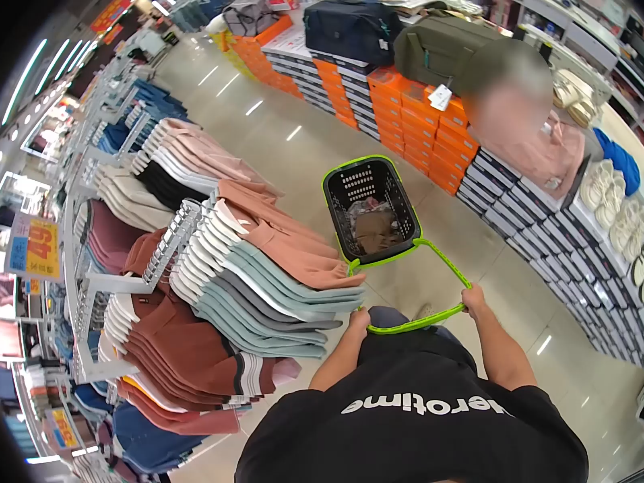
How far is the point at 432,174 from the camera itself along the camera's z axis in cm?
140.0

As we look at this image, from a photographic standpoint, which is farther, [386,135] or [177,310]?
[386,135]

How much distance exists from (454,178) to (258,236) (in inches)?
46.41

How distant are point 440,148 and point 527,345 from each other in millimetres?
1320

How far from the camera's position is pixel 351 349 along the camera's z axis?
55.2 centimetres

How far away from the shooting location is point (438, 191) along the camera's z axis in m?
1.44

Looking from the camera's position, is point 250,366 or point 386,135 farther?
point 386,135

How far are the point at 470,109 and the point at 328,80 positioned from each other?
93.3cm

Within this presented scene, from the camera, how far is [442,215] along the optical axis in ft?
4.83

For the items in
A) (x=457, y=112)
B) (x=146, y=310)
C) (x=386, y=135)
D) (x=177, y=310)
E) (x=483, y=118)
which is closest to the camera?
(x=146, y=310)

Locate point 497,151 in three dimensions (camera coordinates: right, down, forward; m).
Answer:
(0.637, -0.352, 0.698)

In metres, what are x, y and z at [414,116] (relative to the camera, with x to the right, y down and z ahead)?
(0.431, -0.620, 1.031)

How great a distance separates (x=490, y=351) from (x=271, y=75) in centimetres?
264.5

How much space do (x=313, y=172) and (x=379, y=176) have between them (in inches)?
25.72

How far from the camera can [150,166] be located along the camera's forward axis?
28.79 inches

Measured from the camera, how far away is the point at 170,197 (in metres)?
0.76

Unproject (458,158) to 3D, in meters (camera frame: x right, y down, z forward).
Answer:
(0.650, -0.416, 1.015)

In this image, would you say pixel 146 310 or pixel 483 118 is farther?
pixel 483 118

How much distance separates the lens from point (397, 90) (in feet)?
3.12

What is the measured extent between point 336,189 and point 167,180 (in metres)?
0.88

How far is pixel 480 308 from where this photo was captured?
0.51 m

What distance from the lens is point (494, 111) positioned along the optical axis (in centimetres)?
63.6

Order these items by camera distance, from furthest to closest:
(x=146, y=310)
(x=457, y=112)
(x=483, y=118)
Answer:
(x=457, y=112)
(x=483, y=118)
(x=146, y=310)
